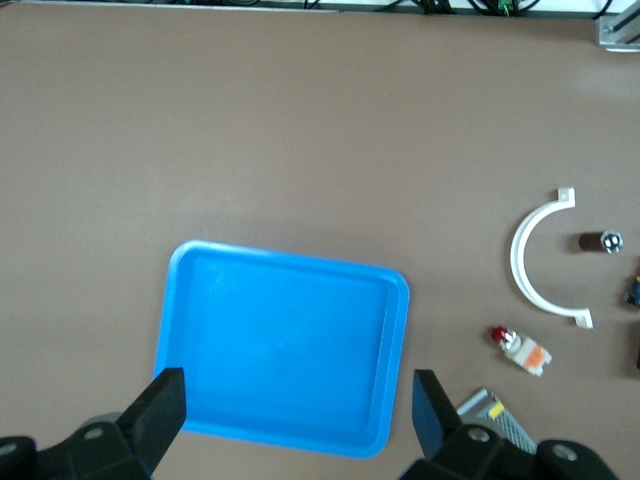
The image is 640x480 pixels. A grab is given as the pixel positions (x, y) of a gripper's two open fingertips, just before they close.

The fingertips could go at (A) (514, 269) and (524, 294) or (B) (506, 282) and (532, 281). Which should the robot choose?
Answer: B

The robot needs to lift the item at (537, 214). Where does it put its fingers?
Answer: [[502, 266], [525, 263]]

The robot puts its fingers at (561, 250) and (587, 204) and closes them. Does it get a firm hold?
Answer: No

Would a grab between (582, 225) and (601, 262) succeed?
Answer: Yes

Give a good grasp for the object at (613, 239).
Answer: [[595, 223], [596, 260]]

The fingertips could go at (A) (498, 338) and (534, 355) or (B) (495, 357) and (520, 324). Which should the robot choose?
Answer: B

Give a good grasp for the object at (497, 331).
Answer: [[505, 363], [528, 330]]

